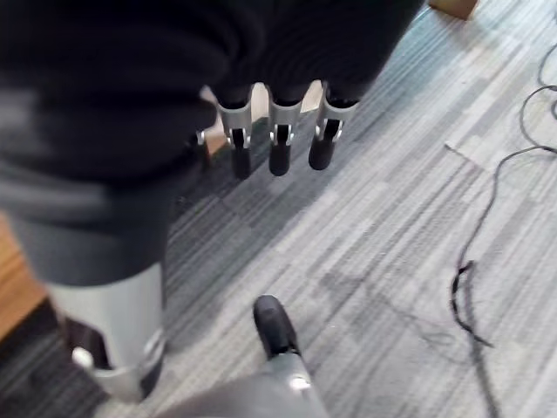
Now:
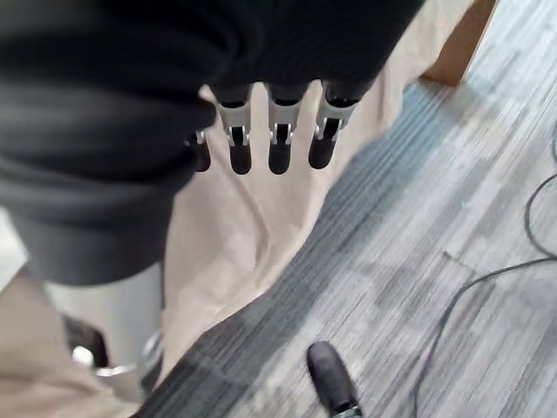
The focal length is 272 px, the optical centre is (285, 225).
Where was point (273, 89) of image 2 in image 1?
on the gripper
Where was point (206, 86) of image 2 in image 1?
on the gripper
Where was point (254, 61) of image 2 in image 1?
on the gripper
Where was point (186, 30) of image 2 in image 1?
on the gripper
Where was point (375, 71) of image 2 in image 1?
on the gripper
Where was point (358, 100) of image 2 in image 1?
on the gripper
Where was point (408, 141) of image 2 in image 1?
on the gripper
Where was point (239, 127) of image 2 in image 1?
on the gripper
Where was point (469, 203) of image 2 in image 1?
on the gripper
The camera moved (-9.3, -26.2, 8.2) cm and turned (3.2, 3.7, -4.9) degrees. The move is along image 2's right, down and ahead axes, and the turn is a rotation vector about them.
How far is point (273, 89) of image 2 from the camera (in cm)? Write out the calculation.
Match in image 1: it moves with the camera, so can't triangulate
Depth ≈ 12.0 cm
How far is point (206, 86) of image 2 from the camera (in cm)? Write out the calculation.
Match in image 1: it moves with the camera, so can't triangulate
Depth ≈ 9.5 cm
